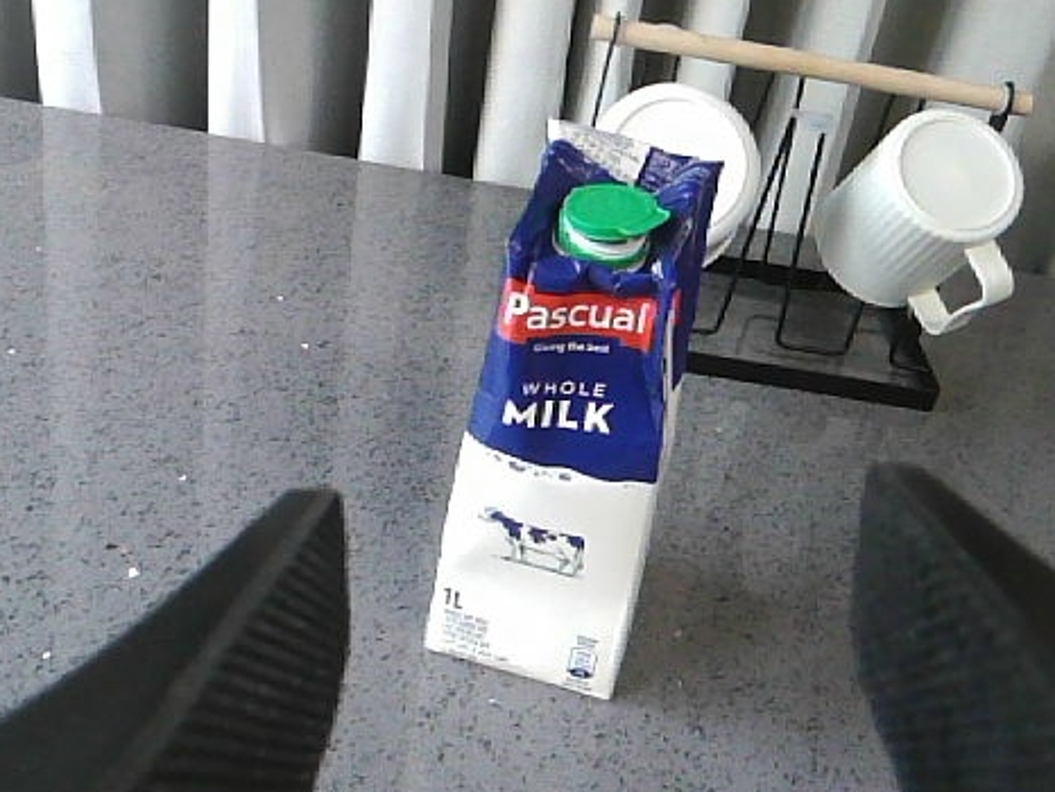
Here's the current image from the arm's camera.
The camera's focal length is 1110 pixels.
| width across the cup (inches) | 4.6 |
